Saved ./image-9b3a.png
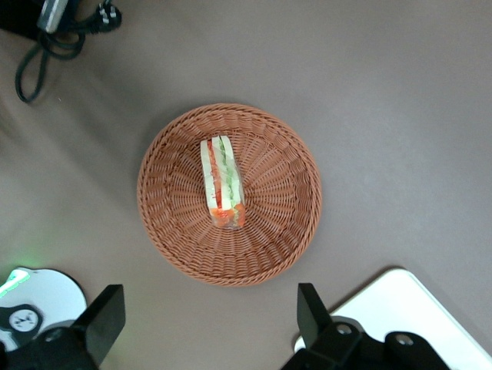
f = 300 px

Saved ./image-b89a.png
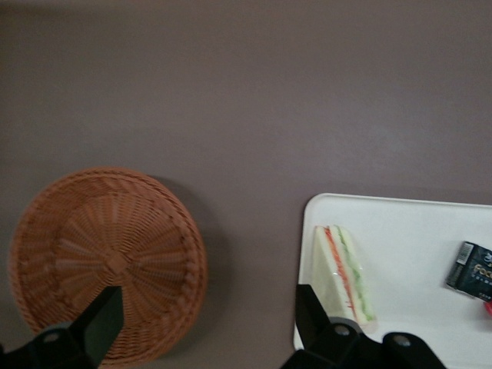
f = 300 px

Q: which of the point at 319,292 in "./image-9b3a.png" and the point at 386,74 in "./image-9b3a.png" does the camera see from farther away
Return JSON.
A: {"value": "point at 319,292 in \"./image-9b3a.png\""}
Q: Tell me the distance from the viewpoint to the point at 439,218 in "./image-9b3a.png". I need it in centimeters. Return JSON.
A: {"value_cm": 49.7}
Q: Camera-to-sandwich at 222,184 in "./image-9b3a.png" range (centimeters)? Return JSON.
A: {"value_cm": 41.8}
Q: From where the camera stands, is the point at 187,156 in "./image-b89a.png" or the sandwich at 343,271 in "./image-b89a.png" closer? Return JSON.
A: {"value": "sandwich at 343,271 in \"./image-b89a.png\""}
